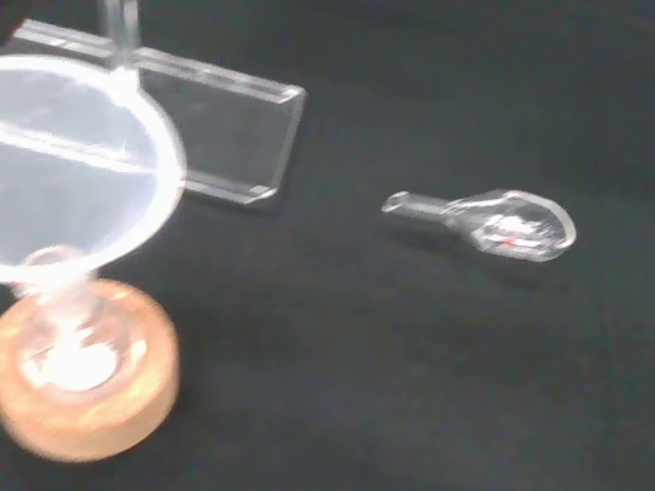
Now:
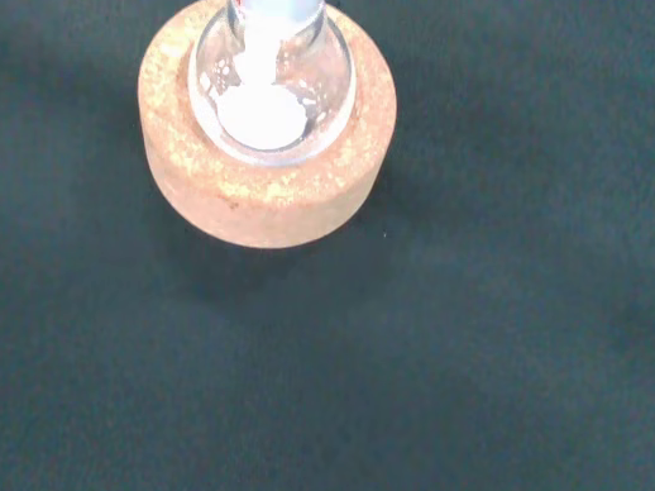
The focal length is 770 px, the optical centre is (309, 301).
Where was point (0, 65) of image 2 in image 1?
out of view
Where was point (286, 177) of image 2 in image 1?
[94, 408]
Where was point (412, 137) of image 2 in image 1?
[201, 364]
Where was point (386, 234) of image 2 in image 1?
[182, 439]
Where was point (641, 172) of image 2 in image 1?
[370, 370]
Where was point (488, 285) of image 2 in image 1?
[260, 467]
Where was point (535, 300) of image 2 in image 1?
[295, 474]
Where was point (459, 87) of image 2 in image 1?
[235, 325]
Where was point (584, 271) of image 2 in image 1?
[331, 447]
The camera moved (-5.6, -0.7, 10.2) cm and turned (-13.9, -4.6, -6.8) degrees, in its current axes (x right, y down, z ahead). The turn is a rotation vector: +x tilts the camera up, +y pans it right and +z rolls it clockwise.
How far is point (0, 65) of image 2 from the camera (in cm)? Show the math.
In image 1: out of view, so can't triangulate
Estimated depth ≈ 26.0 cm
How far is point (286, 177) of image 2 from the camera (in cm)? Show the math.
In image 1: (94, 408)
Lens distortion: small
Without the rotation = (94, 408) rotated by (13.9, 4.6, 6.8) degrees = (160, 198)
Shift in x = 160 − 286 = -126 px
Pixels from centre = 160 − 309 = -149 px
Depth = (focal length × move right − pixels from centre × move ahead) / shift = (770 × (-5.6) − (-149) × 10.2) / (-126) = (-4312 − (-1519.8)) / (-126) = -2792.2 / (-126) = 22.2 cm
